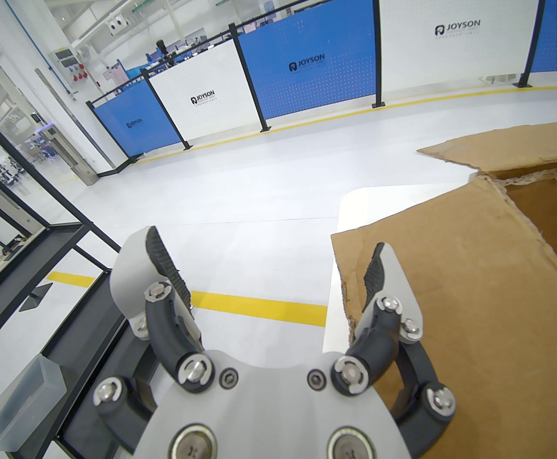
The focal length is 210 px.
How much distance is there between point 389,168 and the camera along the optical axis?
1.50 metres

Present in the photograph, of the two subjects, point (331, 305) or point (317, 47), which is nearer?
point (331, 305)

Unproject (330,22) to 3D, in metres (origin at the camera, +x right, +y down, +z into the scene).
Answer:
(0.584, -2.077, 1.897)

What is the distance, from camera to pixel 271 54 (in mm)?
2205

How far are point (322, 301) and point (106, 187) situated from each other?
370.9 centimetres

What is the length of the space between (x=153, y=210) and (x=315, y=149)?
5.732 feet

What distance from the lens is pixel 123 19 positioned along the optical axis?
4423 millimetres

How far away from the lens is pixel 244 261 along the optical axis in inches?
50.76

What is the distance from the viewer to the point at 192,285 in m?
1.28

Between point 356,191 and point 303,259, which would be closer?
point 356,191

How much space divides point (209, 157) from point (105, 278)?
2.11 metres

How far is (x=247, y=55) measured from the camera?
2262 mm

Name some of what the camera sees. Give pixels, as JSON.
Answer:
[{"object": "clear plastic bin", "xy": [31, 392]}]

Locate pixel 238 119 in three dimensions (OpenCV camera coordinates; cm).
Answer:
(-44.4, -158.5, 282.5)

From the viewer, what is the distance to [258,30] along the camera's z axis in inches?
81.48

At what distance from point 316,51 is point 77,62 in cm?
368.3

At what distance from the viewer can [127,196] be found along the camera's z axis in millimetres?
2625

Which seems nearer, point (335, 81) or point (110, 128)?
point (335, 81)
